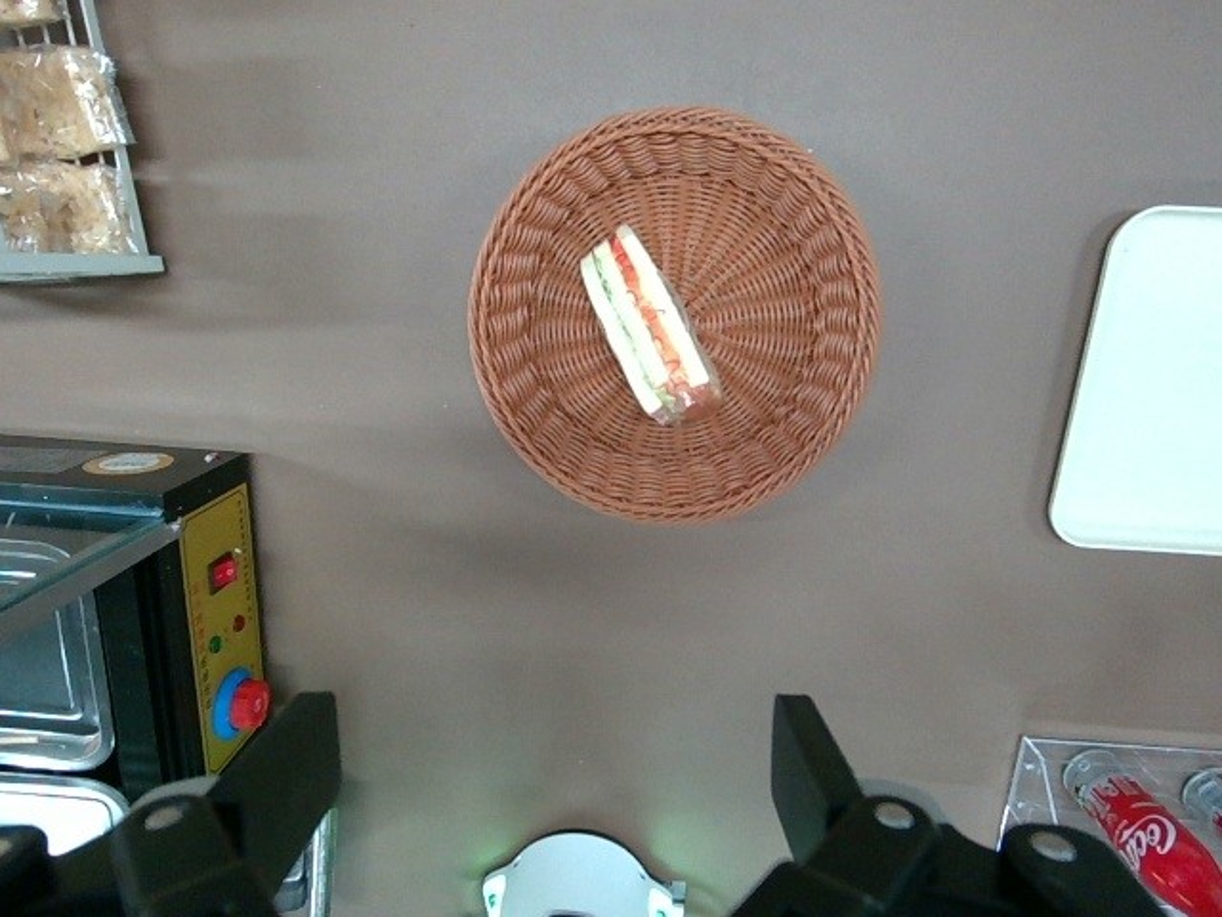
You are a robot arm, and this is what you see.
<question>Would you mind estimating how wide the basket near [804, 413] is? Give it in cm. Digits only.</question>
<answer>29.1</answer>
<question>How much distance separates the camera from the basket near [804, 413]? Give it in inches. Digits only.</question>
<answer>22.2</answer>
